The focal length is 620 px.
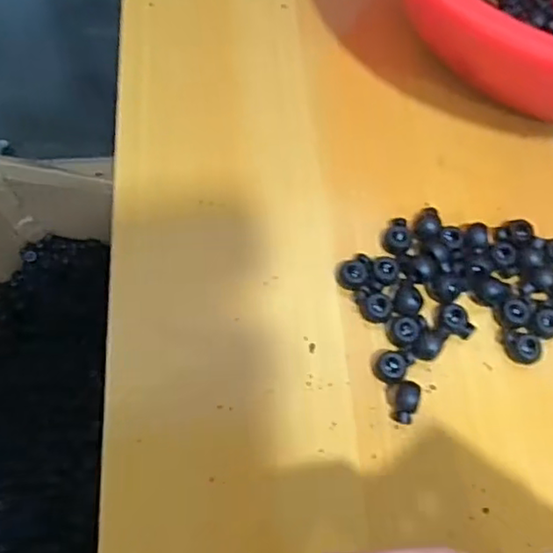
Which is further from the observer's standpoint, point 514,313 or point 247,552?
point 514,313

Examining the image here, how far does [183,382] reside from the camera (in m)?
0.350

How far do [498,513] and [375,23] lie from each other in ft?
1.095

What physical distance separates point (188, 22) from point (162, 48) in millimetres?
31

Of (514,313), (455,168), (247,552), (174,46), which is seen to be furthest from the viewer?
(174,46)

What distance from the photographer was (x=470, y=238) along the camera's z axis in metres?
0.368

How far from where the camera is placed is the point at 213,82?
431 mm

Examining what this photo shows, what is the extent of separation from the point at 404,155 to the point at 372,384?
0.153 m

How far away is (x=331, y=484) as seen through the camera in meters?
0.329

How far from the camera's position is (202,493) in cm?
32.9

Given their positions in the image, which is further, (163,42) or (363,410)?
(163,42)

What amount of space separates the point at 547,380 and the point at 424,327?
7.6 centimetres

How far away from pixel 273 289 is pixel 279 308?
0.013 metres

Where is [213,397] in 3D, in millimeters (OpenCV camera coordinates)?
(-34, 66, 347)

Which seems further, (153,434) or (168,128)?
(168,128)

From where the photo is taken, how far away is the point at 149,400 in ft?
1.135

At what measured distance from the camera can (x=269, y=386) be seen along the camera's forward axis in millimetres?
348

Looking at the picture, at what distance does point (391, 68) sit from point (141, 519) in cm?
32.9

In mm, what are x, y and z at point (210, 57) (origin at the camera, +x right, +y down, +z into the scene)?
(-47, -156, 440)

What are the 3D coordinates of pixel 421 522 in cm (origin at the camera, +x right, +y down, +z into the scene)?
(7.5, 12.6, 32.0)

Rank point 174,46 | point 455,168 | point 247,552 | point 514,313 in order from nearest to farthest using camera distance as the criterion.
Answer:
1. point 247,552
2. point 514,313
3. point 455,168
4. point 174,46

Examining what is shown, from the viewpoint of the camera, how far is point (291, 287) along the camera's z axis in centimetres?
37.1

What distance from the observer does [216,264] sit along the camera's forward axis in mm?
376
